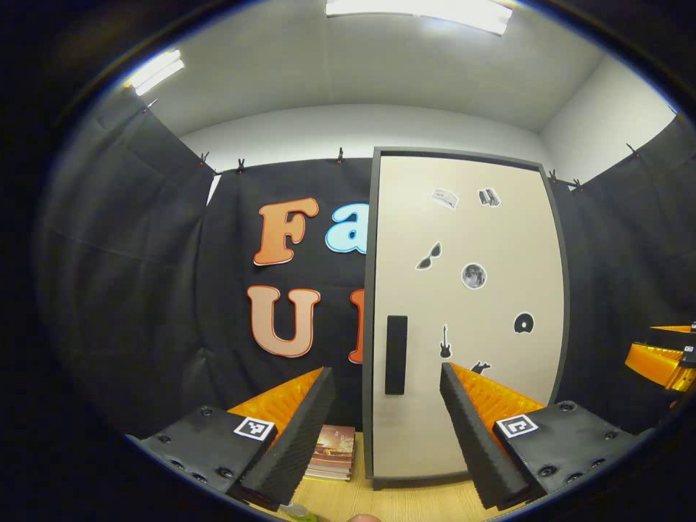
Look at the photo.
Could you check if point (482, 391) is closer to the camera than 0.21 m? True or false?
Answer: True
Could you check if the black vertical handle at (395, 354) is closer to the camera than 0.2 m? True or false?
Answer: False
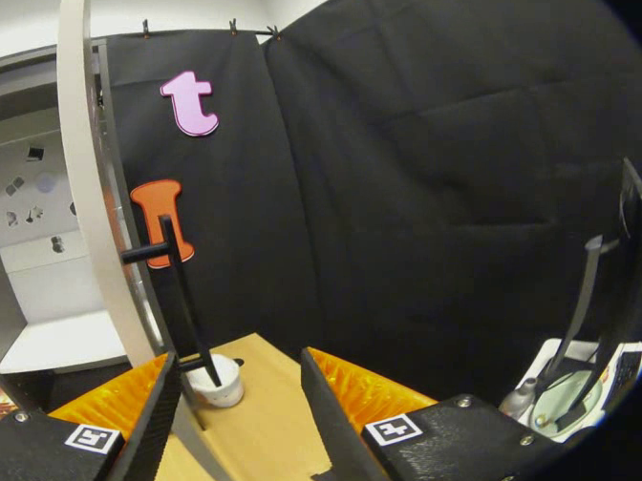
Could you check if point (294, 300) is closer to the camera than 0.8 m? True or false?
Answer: False
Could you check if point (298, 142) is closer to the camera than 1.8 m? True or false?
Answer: True
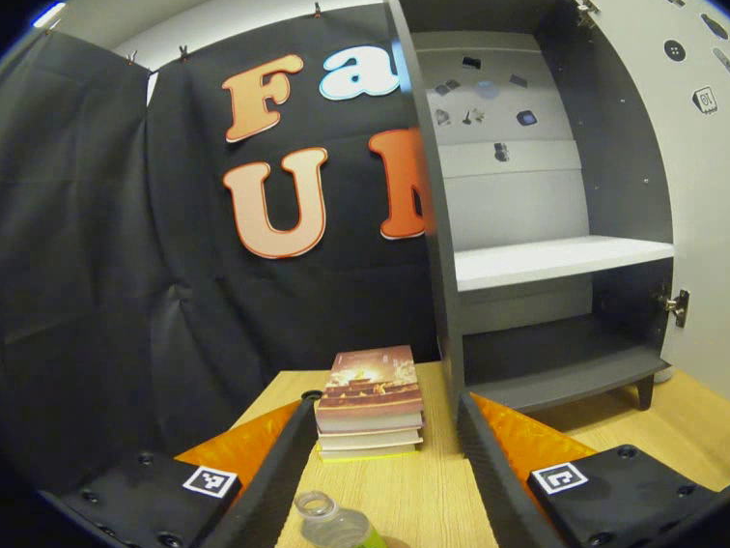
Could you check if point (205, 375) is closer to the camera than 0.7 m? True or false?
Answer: False
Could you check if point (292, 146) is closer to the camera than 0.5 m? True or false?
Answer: False
